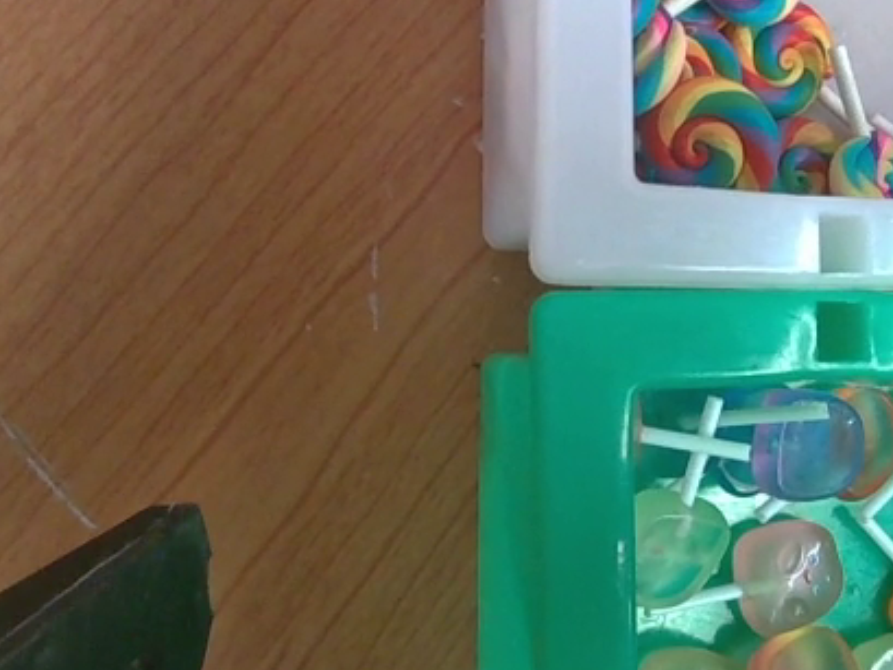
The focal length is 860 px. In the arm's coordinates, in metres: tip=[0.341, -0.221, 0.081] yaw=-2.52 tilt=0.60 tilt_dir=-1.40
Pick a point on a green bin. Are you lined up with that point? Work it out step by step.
Green bin: pixel (568, 468)
Spot straight below the gripper: (565, 560)
Error right in the picture ≈ -0.003 m
Error up in the picture ≈ 0.011 m
Picture right, in the arm's axes = (cos(yaw), sin(yaw)) = (cos(-2.52), sin(-2.52)) = (-0.813, -0.582)
Picture up, in the arm's axes = (-sin(yaw), cos(yaw)) = (0.582, -0.813)
Move = error right * picture right + error up * picture up = -0.003 * (-0.813, -0.582) + 0.011 * (0.582, -0.813) = (0.009, -0.007) m
Goal = tip + move = (0.341, -0.221) + (0.009, -0.007) = (0.350, -0.228) m
Distance to move = sqrt(0.009^2 + (-0.007)^2) = 0.011 m
Lined up (within 0.02 m)? 0.011 < 0.02, so yes
